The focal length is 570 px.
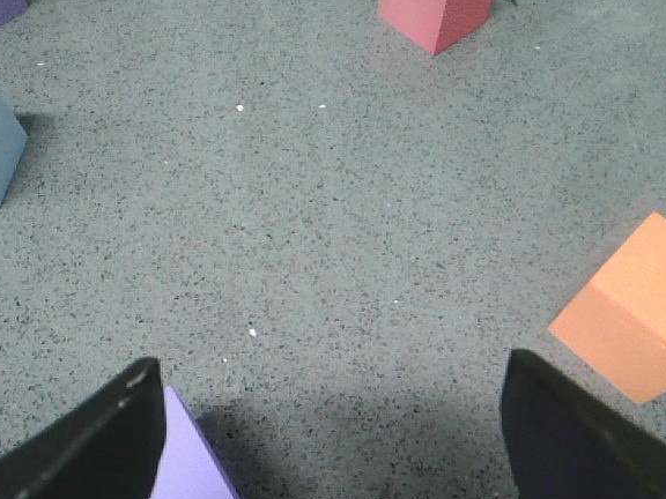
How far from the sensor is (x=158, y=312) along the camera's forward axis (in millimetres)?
322

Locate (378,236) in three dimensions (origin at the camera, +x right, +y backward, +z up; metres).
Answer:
(0.028, -0.352, 0.008)

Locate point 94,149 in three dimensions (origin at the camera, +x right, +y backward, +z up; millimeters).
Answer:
(-158, -378, 66)

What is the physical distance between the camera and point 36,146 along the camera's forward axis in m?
0.378

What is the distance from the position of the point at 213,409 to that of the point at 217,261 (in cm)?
8.7

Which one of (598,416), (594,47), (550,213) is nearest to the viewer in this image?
(598,416)

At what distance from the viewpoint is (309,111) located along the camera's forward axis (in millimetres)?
401

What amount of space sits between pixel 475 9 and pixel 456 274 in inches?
8.51

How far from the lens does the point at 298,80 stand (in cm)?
41.6

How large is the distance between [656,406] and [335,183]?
0.726ft

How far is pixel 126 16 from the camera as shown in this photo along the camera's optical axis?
0.442m

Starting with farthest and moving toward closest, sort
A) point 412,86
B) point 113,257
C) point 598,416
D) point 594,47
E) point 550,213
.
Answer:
point 594,47
point 412,86
point 550,213
point 113,257
point 598,416

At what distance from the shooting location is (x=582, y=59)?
0.437m

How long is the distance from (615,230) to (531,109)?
0.108 m

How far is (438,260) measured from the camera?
1.134 feet

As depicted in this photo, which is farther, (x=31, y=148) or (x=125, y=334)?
(x=31, y=148)

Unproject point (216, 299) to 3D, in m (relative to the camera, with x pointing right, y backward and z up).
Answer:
(-0.067, -0.328, -0.029)

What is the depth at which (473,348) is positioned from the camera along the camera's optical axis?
319 millimetres

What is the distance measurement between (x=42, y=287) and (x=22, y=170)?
0.089 m

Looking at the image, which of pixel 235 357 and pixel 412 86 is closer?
pixel 235 357

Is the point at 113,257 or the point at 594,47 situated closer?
the point at 113,257

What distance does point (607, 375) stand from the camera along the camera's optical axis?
12.16 inches

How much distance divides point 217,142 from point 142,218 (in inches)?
2.90
